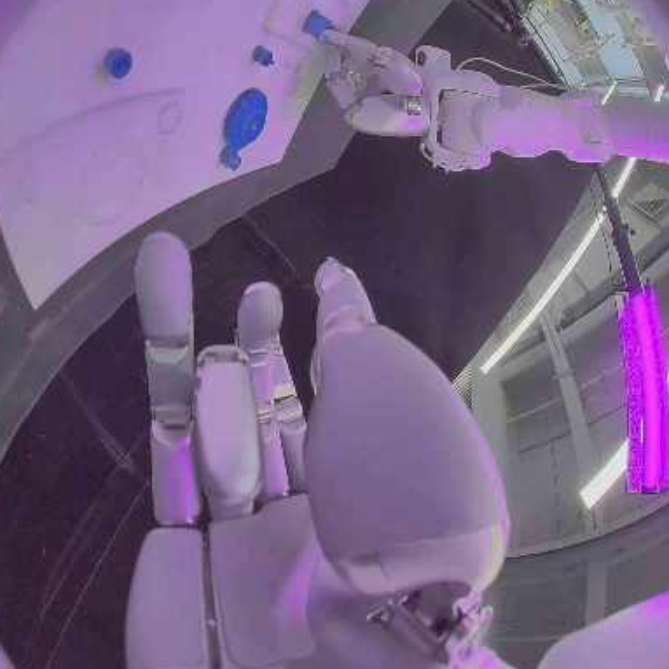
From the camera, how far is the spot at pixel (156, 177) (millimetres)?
171 mm
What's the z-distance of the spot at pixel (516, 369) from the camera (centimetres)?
239 cm
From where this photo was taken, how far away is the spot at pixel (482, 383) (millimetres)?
2077 mm
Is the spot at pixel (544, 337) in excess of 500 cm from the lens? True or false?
false
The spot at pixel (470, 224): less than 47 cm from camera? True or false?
false
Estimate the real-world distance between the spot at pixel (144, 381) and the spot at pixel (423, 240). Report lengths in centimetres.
110 cm
